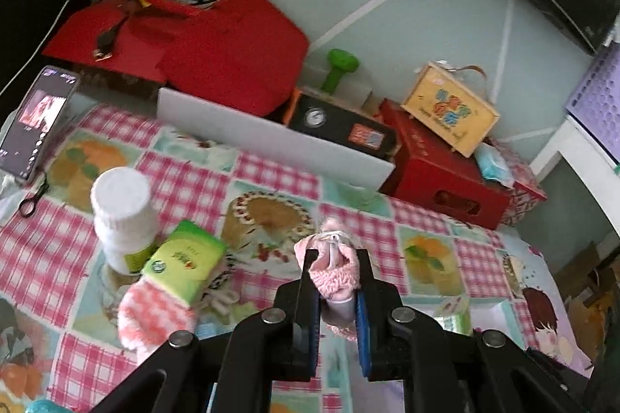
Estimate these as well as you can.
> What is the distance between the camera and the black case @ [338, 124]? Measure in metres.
0.457 metres.
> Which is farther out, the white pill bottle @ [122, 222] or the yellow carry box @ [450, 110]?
The yellow carry box.
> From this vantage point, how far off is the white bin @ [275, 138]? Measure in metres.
0.448 metres.
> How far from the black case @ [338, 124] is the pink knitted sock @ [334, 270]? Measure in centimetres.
38.1 centimetres.
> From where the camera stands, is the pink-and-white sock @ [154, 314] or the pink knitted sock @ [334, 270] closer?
The pink knitted sock.
